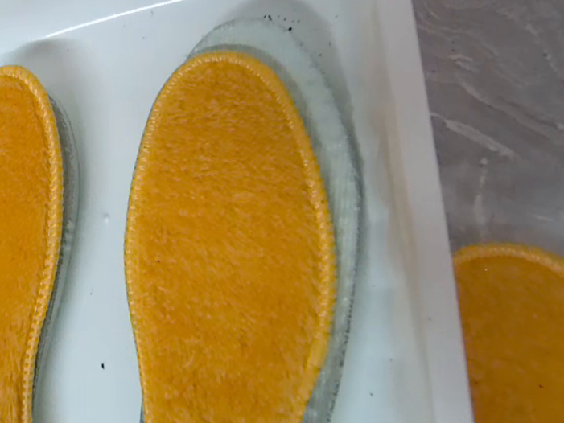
Which is nearer in depth, the spot at (492, 217) or the spot at (420, 252)?
The spot at (420, 252)

Which is nearer in depth, the spot at (84, 47) or the spot at (277, 332)?
The spot at (277, 332)

distance camera the spot at (345, 363)
I need it in m. A rough figure will do.
0.22 metres

